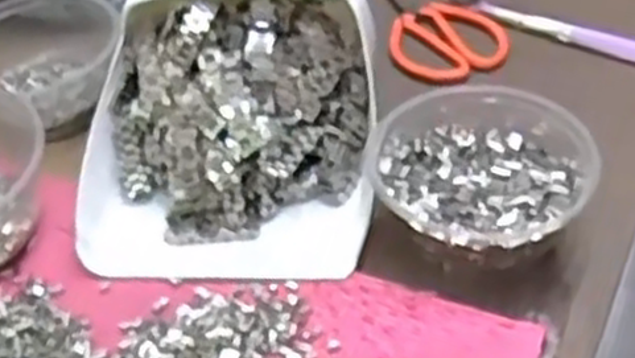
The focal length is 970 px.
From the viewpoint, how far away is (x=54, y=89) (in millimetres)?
579

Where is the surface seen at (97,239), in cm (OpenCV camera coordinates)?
(-11.1, 3.1, 48.4)

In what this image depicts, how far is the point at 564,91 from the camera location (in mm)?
589

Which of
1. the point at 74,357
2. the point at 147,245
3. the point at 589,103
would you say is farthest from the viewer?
the point at 589,103

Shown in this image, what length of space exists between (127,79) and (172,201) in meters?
0.08

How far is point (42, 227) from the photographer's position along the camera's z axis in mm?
502

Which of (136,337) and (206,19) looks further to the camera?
(206,19)

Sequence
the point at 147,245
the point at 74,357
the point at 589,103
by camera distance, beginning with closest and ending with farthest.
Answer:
the point at 74,357 < the point at 147,245 < the point at 589,103

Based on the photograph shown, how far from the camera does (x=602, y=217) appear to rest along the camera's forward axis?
49.3cm

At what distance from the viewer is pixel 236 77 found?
50.7 centimetres

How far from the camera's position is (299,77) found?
50.9 cm

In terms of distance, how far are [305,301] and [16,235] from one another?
0.15 meters

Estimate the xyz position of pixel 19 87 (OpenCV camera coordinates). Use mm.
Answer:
(-184, -56, 586)

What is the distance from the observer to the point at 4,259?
0.47 m

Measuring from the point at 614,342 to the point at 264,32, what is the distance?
0.23m

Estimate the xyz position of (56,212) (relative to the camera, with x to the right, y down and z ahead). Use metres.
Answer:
(-0.139, 0.018, 0.509)

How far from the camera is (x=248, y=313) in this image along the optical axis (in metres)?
0.45

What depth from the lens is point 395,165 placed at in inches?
19.17

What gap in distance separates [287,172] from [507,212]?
0.366 feet

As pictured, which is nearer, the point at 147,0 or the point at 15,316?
the point at 15,316

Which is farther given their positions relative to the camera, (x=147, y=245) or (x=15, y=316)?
(x=147, y=245)

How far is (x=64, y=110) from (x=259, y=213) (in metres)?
0.15

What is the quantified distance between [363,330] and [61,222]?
0.17 metres
